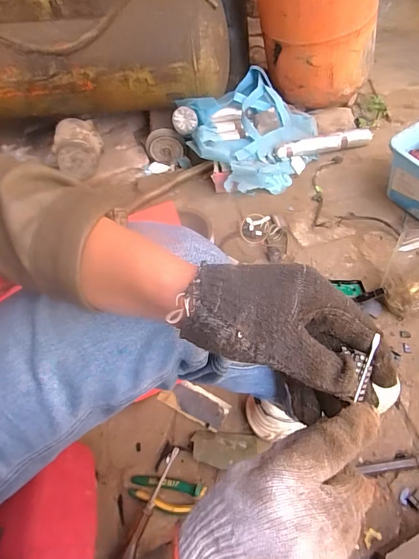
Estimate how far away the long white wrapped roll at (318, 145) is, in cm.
104.6
